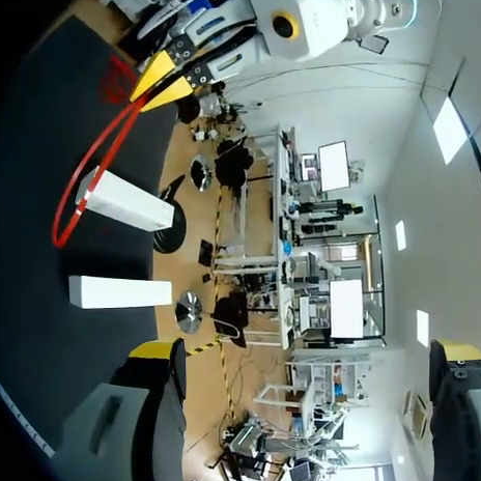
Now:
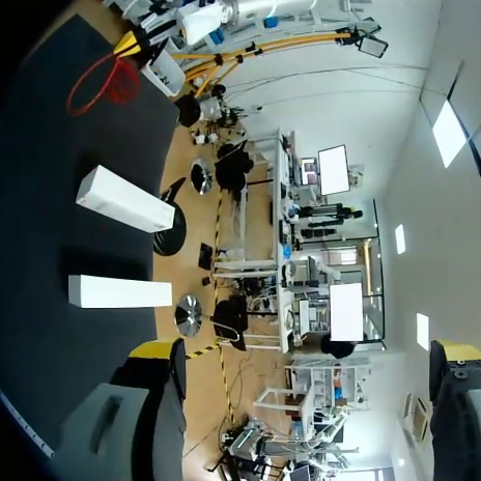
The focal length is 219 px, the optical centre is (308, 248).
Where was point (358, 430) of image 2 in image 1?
[358, 427]
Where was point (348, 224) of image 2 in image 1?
[349, 220]
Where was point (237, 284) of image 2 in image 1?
[238, 280]
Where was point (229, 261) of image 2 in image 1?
[229, 258]
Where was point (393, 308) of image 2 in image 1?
[393, 304]
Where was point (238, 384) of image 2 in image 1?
[239, 380]
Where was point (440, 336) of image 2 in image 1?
[439, 335]
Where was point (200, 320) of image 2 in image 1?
[201, 317]
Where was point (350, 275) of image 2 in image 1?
[351, 271]
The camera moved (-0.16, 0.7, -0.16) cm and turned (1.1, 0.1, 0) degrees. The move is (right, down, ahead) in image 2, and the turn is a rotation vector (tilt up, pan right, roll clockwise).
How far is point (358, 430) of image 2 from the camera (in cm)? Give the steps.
Same point in image 1: (358, 427)
Lens distortion: too large to triangulate
Depth by eye ≈ 371.5 cm
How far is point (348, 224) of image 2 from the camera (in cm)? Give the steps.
Same point in image 1: (349, 220)
Lens distortion: small
Corrected for the turn = (349, 220) rotated by (-1.1, -0.1, 0) degrees = (349, 224)
Disparity in x = 349 - 348 = 1 px, too small to triangulate
Depth by eye ≈ 612.6 cm
